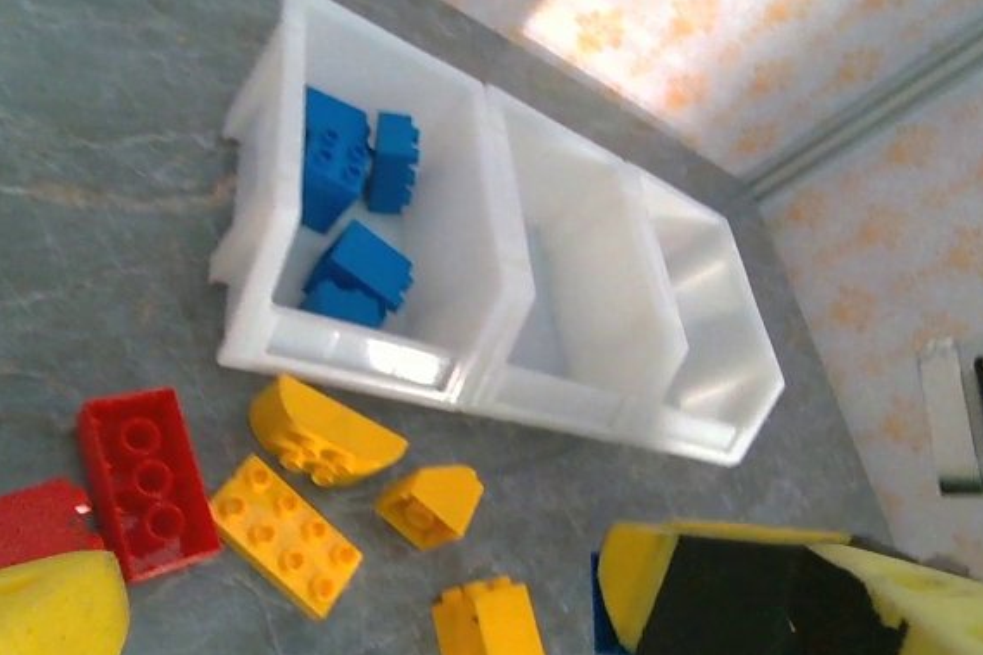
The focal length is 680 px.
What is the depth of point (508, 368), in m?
0.34
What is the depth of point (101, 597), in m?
0.09
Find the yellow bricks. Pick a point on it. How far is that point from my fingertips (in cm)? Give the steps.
Where the fingertips would meet: pixel (452, 583), depth ~ 9.4 cm
Yellow bricks: pixel (489, 638), depth ~ 28.0 cm
Ahead = object depth - fingertip depth = 28.0 - 9.4 = 18.6 cm
Right of the fingertips ~ 1.8 cm
Down from the fingertips ~ 9.2 cm
Straight-line distance = sqrt(ahead**2 + right**2 + down**2) = sqrt(18.6**2 + 1.8**2 + 9.2**2) = 20.8 cm
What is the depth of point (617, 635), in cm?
19.1
